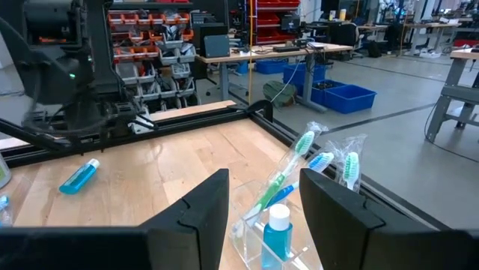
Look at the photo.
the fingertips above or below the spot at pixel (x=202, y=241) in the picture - above
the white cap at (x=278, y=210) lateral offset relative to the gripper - right: 0.032 m
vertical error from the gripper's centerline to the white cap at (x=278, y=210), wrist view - down: 0.118 m
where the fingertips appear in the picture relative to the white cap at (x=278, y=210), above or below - above
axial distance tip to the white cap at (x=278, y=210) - 0.129 m
